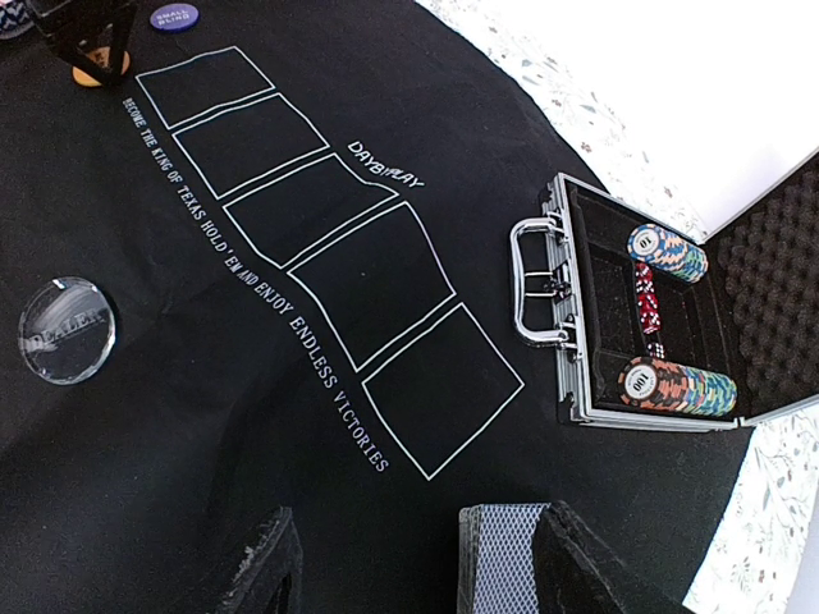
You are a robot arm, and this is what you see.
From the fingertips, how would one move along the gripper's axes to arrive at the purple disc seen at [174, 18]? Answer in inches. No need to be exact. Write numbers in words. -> left nine inches, up eight inches, forward thirteen inches
